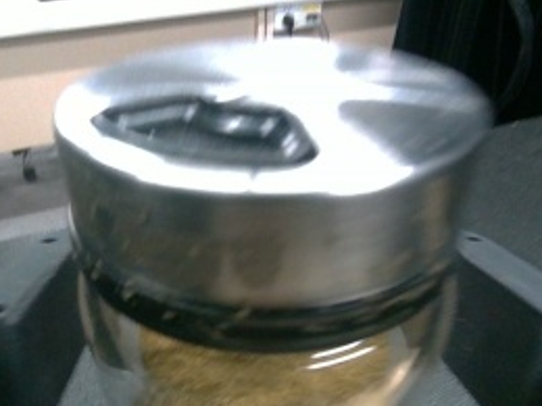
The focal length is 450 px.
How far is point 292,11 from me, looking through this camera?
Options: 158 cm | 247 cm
158 cm

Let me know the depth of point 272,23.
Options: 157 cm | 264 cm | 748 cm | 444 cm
157 cm

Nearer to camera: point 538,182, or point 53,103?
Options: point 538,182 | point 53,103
point 538,182

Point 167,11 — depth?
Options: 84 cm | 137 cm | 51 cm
137 cm

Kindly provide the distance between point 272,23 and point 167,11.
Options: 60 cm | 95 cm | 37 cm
37 cm

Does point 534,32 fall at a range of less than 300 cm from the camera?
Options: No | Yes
Yes

